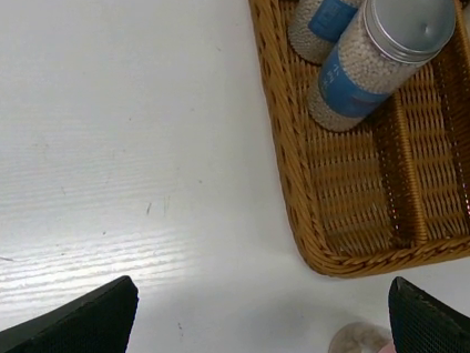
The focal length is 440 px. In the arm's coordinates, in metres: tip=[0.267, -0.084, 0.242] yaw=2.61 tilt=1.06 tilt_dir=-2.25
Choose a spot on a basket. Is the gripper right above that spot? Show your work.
Basket: pixel (460, 169)
Spot straight below the gripper: (201, 294)
Gap right in the image ≈ 0.248 m
Gap up in the image ≈ 0.127 m
Image right, in the arm's axes = (cos(yaw), sin(yaw)) = (cos(2.61), sin(2.61)) = (-0.862, 0.507)
Image up, in the arm's axes = (-sin(yaw), cos(yaw)) = (-0.507, -0.862)
Move = gap right × image right + gap up × image up = 0.248 × (-0.862, 0.507) + 0.127 × (-0.507, -0.862) = (-0.278, 0.016) m
Target = tip + move = (0.267, -0.084) + (-0.278, 0.016) = (-0.011, -0.068) m
Distance to move = √((-0.278)² + 0.016²) = 0.278 m
Lined up (within 0.02 m)? 0.278 ≥ 0.02, so no
